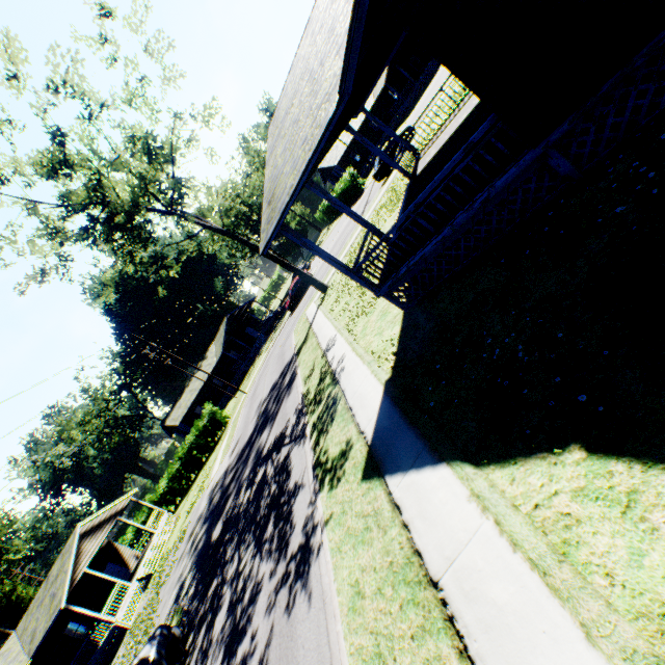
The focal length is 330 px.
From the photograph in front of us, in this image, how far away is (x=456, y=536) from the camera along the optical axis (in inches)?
174

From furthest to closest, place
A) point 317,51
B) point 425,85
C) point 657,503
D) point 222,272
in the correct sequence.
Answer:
point 222,272, point 425,85, point 317,51, point 657,503

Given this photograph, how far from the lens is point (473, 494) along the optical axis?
454 cm

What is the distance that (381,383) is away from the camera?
28.5 feet

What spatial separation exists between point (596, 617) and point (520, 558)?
2.63ft

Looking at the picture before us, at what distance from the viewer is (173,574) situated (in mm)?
19297

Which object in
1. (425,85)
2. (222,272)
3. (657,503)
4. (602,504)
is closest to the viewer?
(657,503)

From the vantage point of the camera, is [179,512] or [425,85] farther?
[425,85]

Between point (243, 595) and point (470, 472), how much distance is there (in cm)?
843

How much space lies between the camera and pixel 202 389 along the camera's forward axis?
48.7 meters

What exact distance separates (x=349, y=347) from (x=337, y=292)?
29.4 ft

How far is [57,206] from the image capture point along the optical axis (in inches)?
689

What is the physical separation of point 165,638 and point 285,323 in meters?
29.3

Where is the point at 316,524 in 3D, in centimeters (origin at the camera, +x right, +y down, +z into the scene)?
(-39, 464, 804)

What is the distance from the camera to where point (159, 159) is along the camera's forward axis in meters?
16.9

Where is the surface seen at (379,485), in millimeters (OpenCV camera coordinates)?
(918, 2976, 6457)

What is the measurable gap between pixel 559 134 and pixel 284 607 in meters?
10.8

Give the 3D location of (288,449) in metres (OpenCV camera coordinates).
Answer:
(-1.72, 4.55, 12.94)

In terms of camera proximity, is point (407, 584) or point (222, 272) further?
point (222, 272)

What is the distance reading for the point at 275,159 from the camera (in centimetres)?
979

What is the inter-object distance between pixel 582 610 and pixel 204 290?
73.0 metres

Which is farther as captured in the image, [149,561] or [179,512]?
[179,512]

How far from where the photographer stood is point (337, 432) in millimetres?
9500
